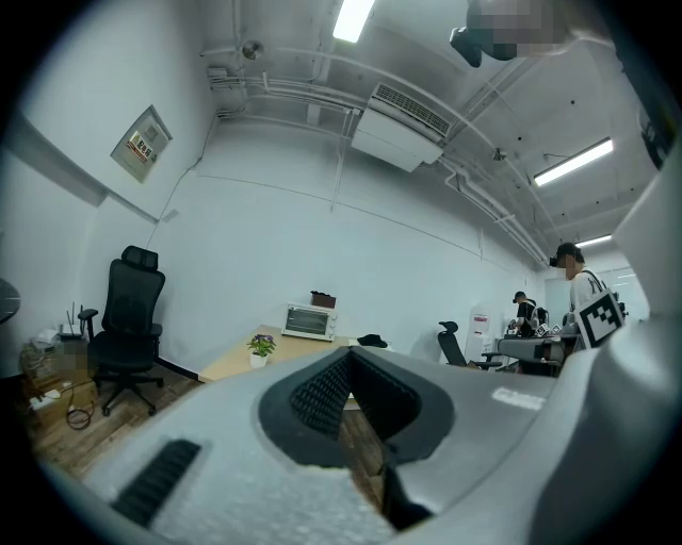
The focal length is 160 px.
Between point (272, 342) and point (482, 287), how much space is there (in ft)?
9.88

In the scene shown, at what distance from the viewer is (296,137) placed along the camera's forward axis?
1647 mm

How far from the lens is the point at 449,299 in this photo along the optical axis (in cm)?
192.0

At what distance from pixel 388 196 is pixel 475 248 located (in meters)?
1.79

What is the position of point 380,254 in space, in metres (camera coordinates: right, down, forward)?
(0.394, -0.165, 1.718)

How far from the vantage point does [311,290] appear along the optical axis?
4.820ft

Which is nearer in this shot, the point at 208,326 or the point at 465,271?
the point at 208,326

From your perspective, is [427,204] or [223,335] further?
[427,204]

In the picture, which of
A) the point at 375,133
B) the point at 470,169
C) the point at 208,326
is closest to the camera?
the point at 208,326

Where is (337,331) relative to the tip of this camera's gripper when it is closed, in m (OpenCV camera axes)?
(-0.079, 0.537, 1.369)

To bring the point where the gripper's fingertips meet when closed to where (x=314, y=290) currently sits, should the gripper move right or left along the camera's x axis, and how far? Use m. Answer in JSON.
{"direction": "left", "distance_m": 0.286}

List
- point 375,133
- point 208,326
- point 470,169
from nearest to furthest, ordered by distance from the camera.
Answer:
point 208,326, point 375,133, point 470,169

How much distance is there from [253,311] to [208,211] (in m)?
1.11

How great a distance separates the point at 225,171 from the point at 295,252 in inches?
49.54

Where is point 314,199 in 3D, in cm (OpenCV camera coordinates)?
(-31.5, -74.7, 160.4)

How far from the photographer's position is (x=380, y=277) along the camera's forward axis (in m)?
1.68

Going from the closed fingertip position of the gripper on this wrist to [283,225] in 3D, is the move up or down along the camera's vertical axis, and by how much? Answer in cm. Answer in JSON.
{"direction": "up", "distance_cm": 49.2}

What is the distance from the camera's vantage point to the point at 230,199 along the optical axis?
1.36 meters

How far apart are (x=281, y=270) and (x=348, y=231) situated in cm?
78.3

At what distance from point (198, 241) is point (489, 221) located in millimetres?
4626

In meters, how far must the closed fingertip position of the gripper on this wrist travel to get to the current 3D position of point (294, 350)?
0.94

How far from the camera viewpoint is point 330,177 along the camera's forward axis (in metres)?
1.70

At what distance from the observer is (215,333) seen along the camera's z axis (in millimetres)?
1171

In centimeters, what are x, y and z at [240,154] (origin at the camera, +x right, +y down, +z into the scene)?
(-120.8, -133.8, 143.2)

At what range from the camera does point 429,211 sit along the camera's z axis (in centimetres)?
205.0

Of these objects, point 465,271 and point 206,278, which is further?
point 465,271

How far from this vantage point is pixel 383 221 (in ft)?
5.88
